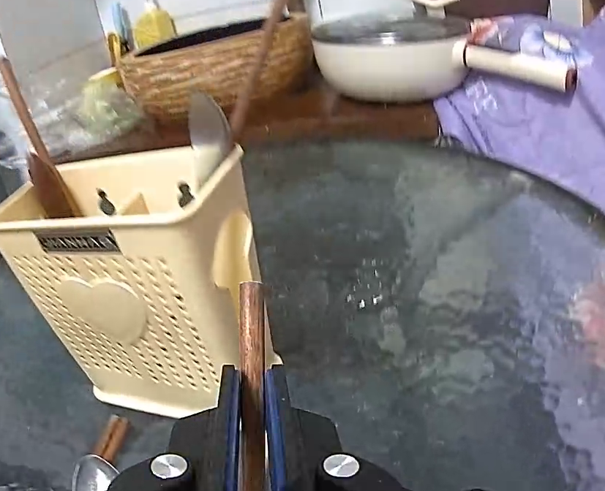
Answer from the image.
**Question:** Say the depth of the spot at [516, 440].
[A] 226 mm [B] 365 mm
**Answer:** A

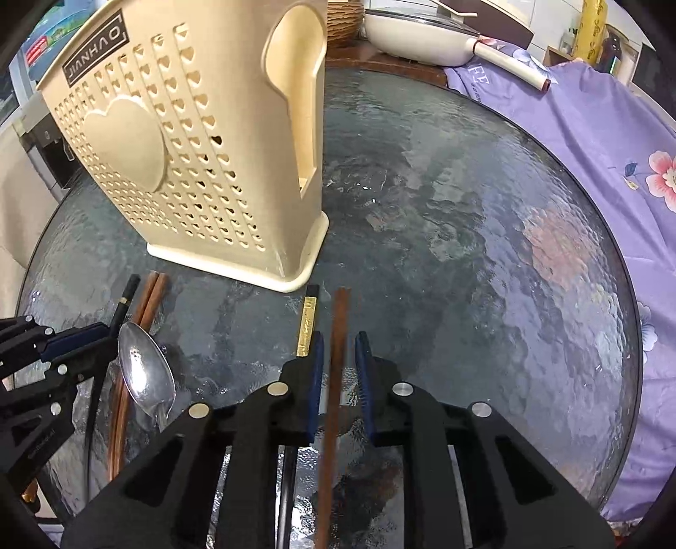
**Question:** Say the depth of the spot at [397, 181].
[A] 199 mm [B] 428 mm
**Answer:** A

